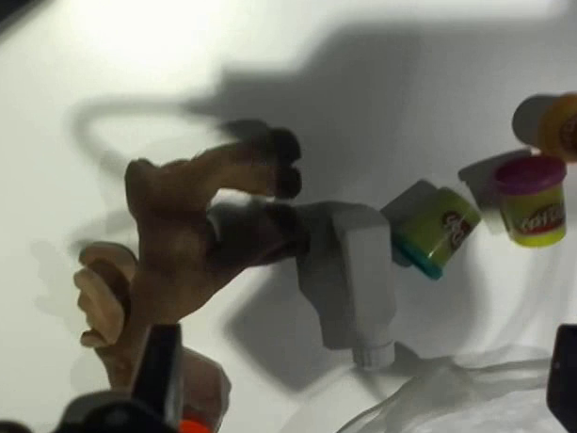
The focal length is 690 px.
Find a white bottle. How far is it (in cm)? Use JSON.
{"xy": [360, 223], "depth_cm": 48.4}
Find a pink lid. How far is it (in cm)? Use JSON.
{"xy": [531, 174], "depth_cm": 47.3}
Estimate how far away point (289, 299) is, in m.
0.543
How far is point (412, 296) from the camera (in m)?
0.545
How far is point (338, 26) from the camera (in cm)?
47.9
